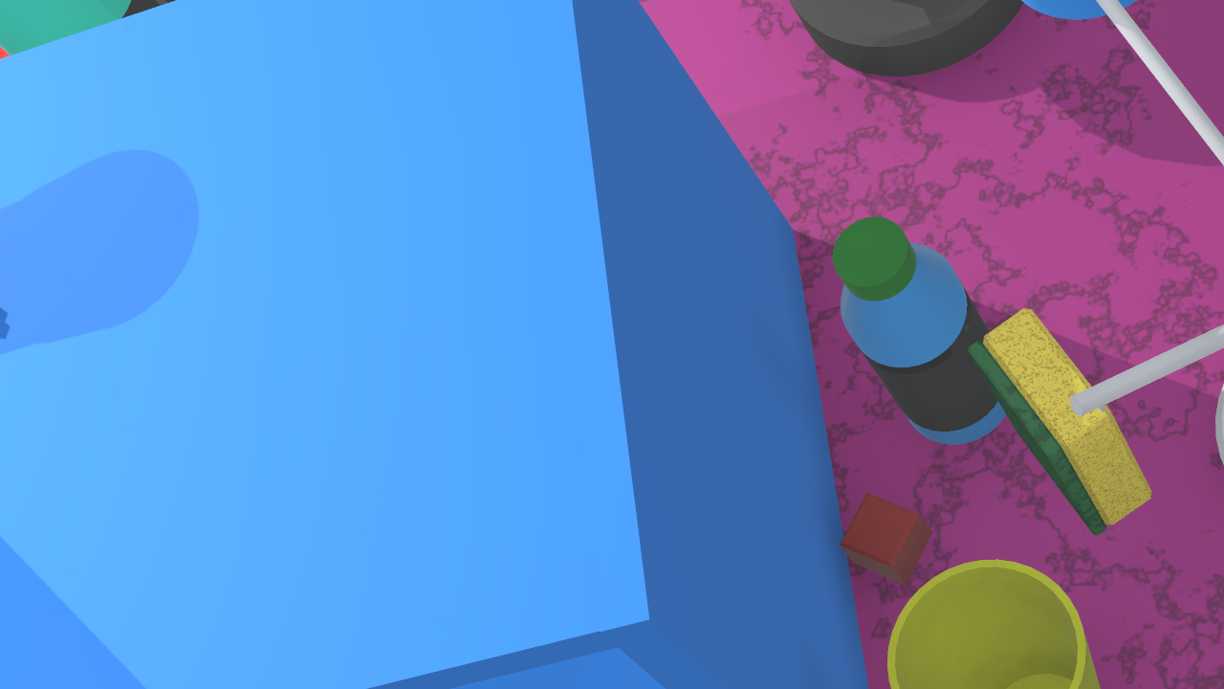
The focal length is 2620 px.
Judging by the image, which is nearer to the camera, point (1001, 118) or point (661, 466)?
point (661, 466)

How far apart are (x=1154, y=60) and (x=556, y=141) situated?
0.21 m

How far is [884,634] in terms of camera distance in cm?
109.2

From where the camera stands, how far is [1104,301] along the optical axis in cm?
111.8

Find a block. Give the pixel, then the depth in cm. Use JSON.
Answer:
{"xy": [885, 538], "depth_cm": 108.2}

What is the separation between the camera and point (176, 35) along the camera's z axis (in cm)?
98.4

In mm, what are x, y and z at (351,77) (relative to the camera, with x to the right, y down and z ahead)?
(-94, -96, 945)

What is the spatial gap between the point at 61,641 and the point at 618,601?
203 mm

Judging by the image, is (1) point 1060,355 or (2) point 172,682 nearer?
(2) point 172,682

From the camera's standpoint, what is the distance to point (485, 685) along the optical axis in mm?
1131

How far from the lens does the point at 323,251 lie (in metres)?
0.92

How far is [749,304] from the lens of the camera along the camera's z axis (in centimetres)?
106.2

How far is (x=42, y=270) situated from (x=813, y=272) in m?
0.37

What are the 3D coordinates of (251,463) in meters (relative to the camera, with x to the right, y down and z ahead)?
(-0.123, 0.041, 0.891)

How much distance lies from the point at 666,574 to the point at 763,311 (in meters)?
0.26

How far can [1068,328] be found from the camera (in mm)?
1119

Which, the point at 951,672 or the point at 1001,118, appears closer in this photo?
the point at 951,672

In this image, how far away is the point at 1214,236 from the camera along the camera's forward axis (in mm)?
1112
